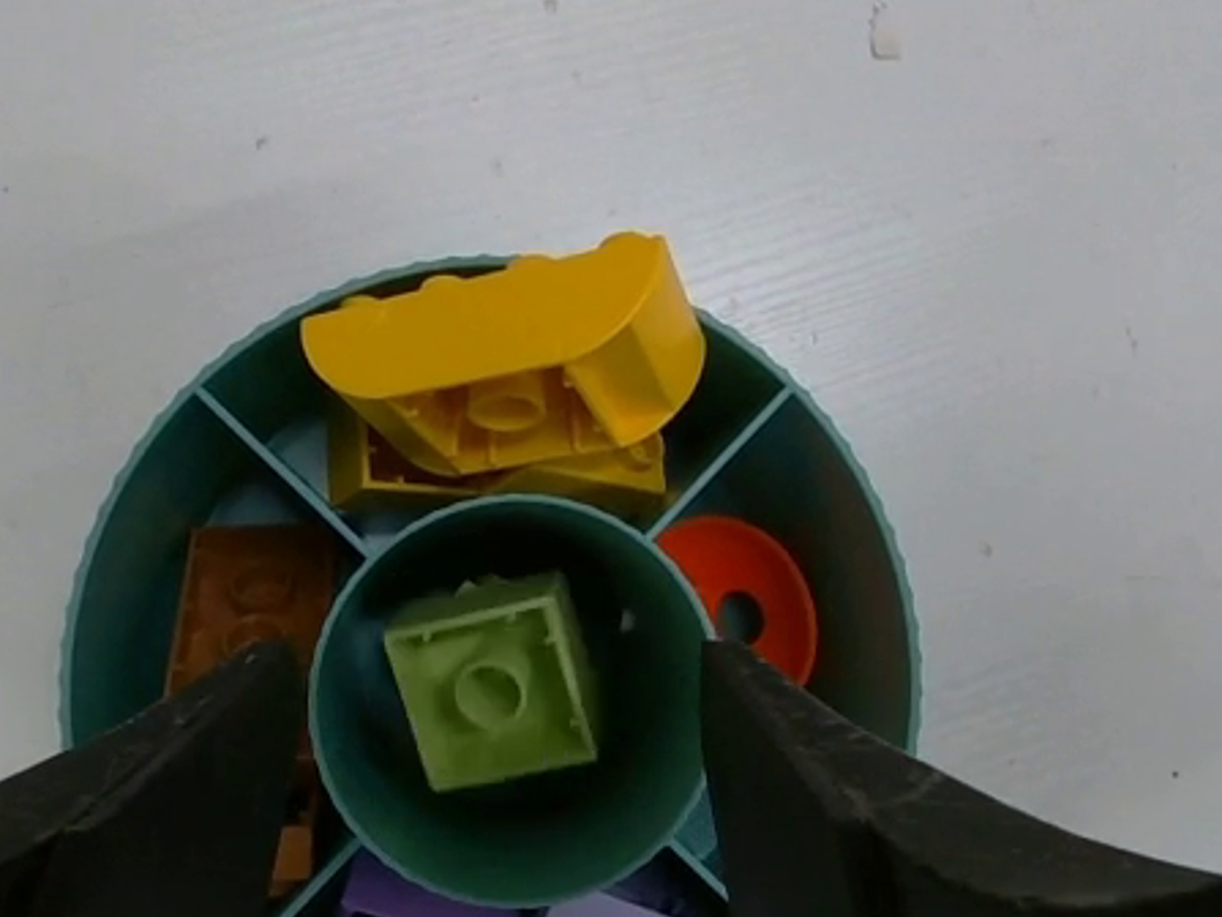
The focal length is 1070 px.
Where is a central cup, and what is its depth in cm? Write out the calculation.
Location: (541, 839)
Opposite edges: (510, 498), (510, 904)
Span in pixels = 904 − 498 = 406 px
Real span ≈ 6.0 cm
Depth = focal length × real span / span in pixels = 1070 × 6.0 / 406 = 15.8 cm
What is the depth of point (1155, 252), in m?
0.30
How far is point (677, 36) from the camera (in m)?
0.29
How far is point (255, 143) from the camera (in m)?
0.28
